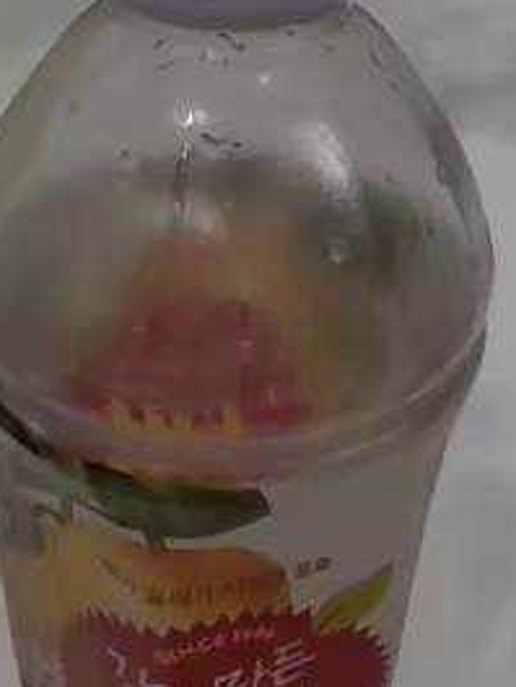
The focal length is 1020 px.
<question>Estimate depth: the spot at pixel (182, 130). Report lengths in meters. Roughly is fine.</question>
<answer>about 0.10 m</answer>
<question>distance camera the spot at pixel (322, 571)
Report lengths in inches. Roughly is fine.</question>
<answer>about 5 in</answer>
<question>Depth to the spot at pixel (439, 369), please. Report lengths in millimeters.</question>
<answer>about 114 mm</answer>
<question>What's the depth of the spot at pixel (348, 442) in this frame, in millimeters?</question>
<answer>about 112 mm</answer>
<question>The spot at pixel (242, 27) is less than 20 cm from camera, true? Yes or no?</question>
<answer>yes</answer>
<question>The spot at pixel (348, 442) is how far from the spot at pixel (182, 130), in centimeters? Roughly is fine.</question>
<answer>about 4 cm</answer>
